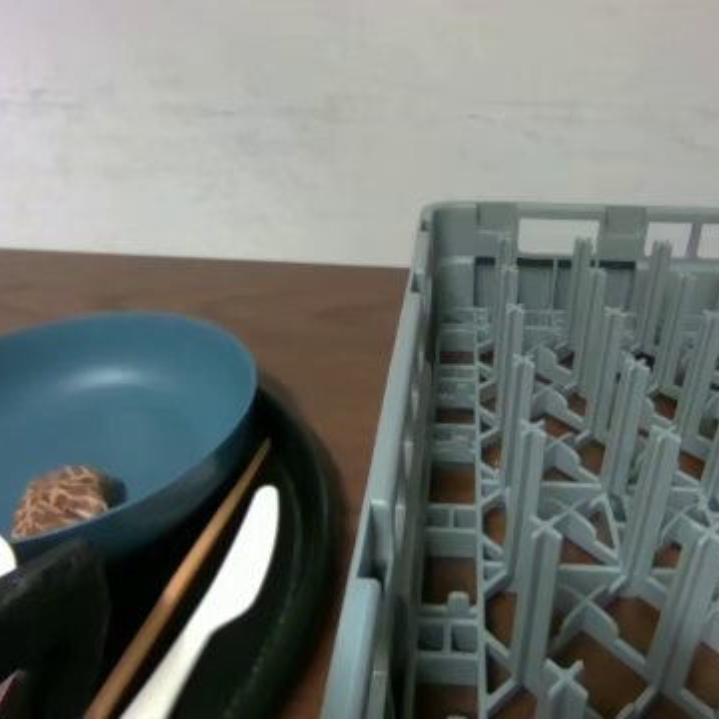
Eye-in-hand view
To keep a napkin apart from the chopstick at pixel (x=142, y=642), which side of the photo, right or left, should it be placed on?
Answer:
right
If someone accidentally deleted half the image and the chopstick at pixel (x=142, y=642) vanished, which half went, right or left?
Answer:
left
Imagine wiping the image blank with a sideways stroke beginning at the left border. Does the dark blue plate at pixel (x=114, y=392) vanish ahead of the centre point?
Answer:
yes
